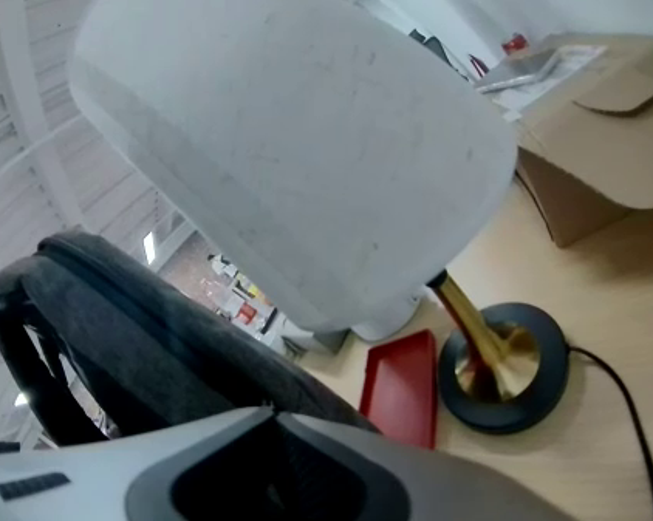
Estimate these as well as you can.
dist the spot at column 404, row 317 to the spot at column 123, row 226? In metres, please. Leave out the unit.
4.548
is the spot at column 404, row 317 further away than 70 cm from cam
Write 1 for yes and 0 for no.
0
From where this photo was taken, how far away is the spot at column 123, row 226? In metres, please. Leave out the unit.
3.069
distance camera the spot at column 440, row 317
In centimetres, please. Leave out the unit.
31.4
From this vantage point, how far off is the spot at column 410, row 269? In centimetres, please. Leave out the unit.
6.9
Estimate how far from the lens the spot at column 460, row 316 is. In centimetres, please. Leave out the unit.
17.2
